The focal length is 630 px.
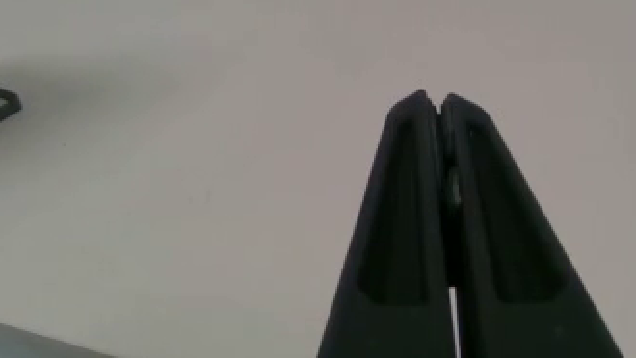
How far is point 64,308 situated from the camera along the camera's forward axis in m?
0.383

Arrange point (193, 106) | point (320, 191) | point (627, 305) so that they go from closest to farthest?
point (627, 305) → point (320, 191) → point (193, 106)

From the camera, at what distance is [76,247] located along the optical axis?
16.41 inches

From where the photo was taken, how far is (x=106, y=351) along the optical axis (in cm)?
35.9

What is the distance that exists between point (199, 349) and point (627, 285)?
237 millimetres

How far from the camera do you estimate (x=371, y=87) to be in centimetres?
49.7

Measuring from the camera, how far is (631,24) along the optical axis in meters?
0.519

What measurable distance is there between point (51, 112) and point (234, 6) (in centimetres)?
19.7

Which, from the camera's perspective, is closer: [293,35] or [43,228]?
[43,228]

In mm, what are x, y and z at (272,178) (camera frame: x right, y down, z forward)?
(-30, -1, 438)

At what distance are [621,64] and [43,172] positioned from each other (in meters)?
0.449

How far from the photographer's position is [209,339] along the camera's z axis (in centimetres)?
35.4

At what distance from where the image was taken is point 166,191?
443mm

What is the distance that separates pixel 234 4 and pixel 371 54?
0.171 meters

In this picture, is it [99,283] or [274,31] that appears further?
[274,31]

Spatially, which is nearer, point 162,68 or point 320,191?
point 320,191

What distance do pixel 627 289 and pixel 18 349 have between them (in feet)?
1.172

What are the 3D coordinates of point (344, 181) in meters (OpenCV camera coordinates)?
(0.018, 0.001, 0.425)

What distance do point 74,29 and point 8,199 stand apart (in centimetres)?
23.0

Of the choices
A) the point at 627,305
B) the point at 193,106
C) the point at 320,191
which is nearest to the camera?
the point at 627,305

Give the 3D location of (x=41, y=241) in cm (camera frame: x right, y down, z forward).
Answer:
(-17.4, 3.9, 42.5)

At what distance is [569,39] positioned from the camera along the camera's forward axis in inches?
20.10

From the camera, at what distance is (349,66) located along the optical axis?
0.521m
